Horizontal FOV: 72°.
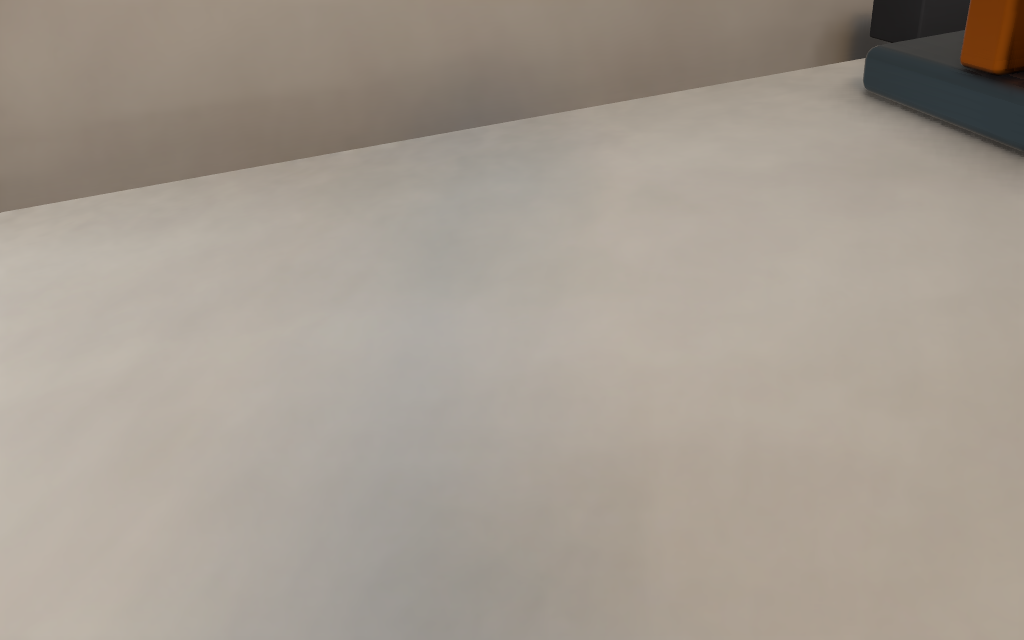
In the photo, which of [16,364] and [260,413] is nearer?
[260,413]

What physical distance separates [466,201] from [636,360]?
0.762ft

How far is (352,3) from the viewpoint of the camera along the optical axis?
28.31 inches

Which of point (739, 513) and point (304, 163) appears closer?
point (739, 513)

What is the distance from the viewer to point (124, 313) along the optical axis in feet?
1.377

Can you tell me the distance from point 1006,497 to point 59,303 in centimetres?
50.0

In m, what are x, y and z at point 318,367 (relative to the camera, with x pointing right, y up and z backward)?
(-0.093, -0.023, -0.338)

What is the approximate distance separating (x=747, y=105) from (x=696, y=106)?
4.3 cm

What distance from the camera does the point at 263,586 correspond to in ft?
0.753

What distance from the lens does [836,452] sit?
244mm

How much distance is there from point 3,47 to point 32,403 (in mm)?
541

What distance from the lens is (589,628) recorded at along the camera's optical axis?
0.656ft

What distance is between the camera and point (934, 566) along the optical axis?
7.93 inches

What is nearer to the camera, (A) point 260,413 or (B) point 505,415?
(B) point 505,415

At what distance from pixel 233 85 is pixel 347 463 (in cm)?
60.3

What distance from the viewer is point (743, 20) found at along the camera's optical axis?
30.62 inches

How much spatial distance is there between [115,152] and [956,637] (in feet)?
2.748

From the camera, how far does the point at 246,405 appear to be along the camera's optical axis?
0.319 m

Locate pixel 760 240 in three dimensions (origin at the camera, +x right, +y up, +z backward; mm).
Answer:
(136, 44, -385)

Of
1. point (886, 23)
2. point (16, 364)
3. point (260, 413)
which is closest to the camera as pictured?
point (260, 413)

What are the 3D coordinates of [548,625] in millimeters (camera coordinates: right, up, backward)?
(11, -88, -203)

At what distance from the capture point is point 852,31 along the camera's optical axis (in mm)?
800

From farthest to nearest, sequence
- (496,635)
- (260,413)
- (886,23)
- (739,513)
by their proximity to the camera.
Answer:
1. (886,23)
2. (260,413)
3. (739,513)
4. (496,635)
